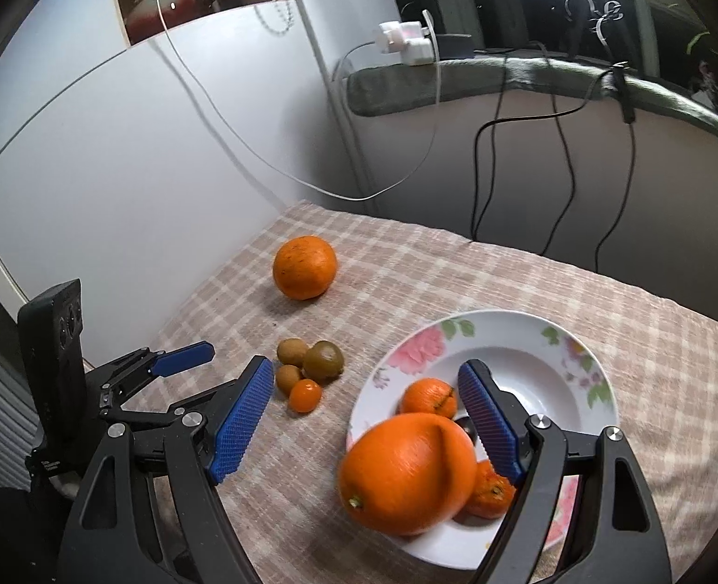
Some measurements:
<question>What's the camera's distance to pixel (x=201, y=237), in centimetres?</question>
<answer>39.0</answer>
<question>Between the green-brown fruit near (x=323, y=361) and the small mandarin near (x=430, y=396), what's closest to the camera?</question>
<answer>small mandarin</answer>
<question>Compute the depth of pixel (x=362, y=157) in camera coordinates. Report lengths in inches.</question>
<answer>20.9</answer>
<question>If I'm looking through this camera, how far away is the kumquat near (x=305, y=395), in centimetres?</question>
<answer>21.3</answer>
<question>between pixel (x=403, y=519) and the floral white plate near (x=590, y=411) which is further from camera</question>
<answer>floral white plate near (x=590, y=411)</answer>
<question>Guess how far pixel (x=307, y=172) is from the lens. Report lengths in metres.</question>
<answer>0.495</answer>
